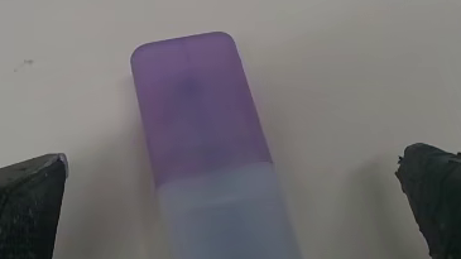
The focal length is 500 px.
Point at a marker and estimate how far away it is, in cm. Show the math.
Location: (201, 123)
Endpoints: (175, 255), (288, 223)
Span in the image = √((288 - 175)² + (255 - 223)²) = 117 px
True span ≈ 2.5 cm
Depth = focal length × true span / span in the image = 500 × 2.5 / 117 = 10.7 cm
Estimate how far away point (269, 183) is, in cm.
10.7
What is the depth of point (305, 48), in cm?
13.9
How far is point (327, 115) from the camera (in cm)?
12.8
